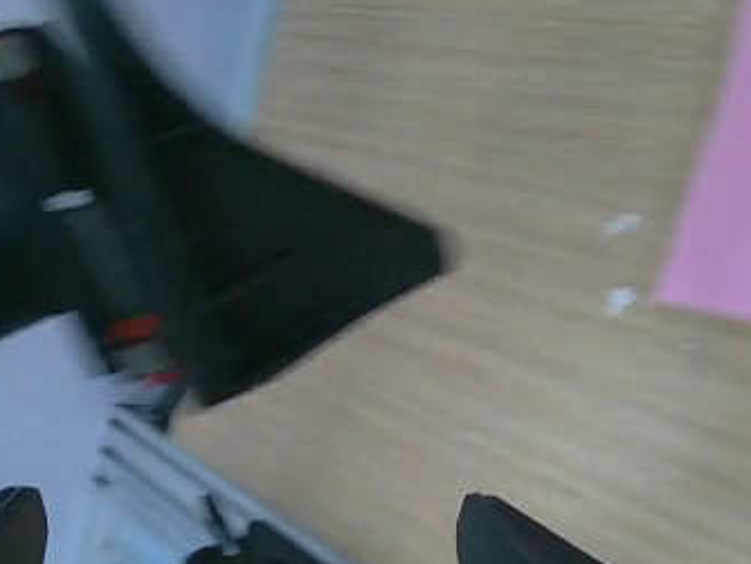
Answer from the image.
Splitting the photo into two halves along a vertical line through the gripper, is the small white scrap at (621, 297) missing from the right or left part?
left
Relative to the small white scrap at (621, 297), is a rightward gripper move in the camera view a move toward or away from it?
toward
